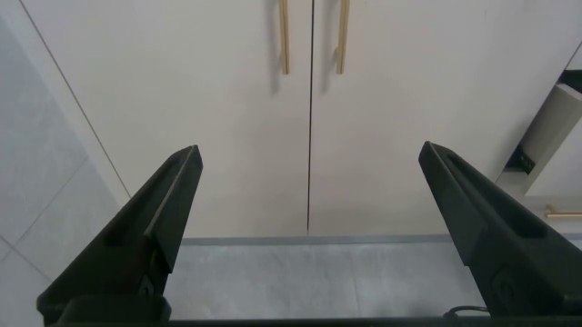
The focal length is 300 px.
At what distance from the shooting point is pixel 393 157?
1.918 ft

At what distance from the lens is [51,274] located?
1.630ft

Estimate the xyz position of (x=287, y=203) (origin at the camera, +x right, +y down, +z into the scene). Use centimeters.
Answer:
(-0.7, 8.1, 67.9)

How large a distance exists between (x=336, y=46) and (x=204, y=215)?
48.5 centimetres

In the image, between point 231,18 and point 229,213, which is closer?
point 231,18

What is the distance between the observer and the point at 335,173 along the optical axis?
2.025 ft

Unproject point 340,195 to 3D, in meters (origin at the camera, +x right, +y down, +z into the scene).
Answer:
(0.111, 0.063, 0.662)

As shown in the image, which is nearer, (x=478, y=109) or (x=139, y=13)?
(x=139, y=13)

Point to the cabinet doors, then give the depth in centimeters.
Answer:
[226,118], 52.5 centimeters

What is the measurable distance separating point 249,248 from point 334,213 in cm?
30.3

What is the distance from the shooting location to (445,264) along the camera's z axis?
32.30 inches

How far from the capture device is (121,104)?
506 millimetres

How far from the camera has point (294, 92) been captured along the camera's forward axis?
0.49 meters

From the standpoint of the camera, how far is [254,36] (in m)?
0.43

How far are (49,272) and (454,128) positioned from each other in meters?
0.74

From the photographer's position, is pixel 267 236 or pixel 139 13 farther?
pixel 267 236

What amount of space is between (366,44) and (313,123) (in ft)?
0.52

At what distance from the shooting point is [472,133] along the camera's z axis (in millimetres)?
542
